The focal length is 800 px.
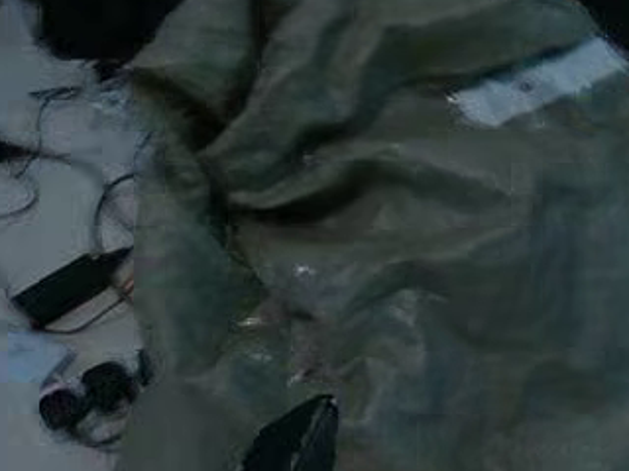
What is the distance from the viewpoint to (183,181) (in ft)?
1.793

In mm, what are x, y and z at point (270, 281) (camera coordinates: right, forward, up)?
(-29, 552, -32)

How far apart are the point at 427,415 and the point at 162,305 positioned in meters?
0.188

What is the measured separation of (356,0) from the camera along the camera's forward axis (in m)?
0.557

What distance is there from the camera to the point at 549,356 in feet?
1.673

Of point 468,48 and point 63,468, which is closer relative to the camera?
point 468,48

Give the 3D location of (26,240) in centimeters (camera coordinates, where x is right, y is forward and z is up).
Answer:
(-36.1, 107.6, -0.9)

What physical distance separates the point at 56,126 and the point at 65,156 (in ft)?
0.189

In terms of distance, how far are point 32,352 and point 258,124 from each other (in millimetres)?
556

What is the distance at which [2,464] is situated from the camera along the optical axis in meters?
0.913

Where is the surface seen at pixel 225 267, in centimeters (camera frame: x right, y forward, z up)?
(-5.7, 53.9, -2.2)

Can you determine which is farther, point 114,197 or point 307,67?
point 114,197

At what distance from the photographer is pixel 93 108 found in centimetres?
120.1

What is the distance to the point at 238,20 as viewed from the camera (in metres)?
0.566

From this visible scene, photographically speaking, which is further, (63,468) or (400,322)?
(63,468)

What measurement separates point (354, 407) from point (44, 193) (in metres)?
0.729

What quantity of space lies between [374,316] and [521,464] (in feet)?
0.453

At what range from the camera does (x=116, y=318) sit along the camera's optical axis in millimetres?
982

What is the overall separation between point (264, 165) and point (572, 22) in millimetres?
236

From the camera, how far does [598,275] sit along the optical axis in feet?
1.665

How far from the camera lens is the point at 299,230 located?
1.849 feet
